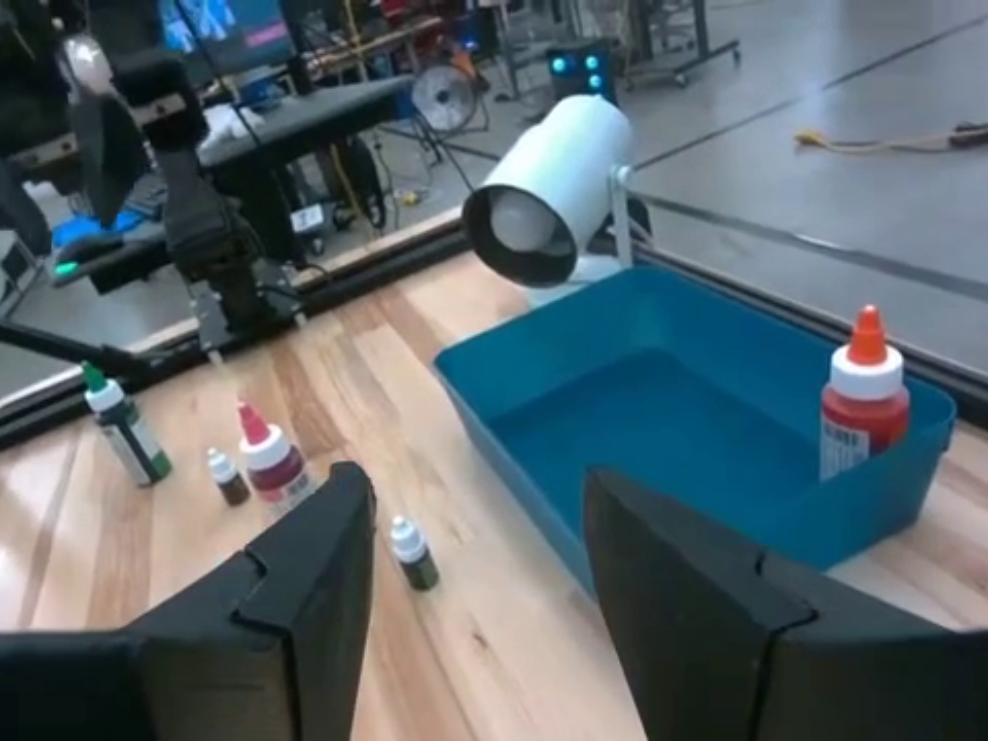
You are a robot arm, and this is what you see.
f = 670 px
Would tapping the blue tray located at (645, 379) from the right move it closer to the middle of the image?
1: no
2: yes
2
To centre the orange-tipped bottle located at (863, 398) in a zoomed-in view, which direction should the image itself be dragged, right or left?
1: right
2: left
2
If someone blew on the blue tray located at (645, 379) from the side facing away from the middle of the photo, which way would it drift in the image, left or right?
1: right
2: left
2
